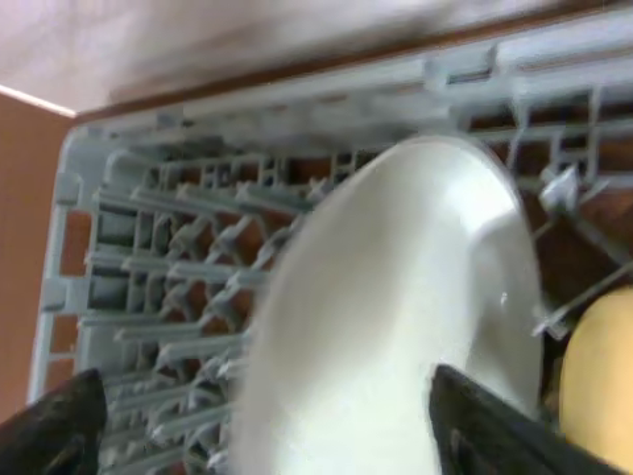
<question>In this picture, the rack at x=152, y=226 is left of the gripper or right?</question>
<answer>The rack at x=152, y=226? left.</answer>
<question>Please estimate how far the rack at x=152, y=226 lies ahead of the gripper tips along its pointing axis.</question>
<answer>Looks like 31.3 cm.</answer>
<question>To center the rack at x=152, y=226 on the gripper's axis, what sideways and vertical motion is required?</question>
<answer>It's 11.7 cm left and 10.3 cm down.</answer>
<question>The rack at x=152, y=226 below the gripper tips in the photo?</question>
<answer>No.</answer>
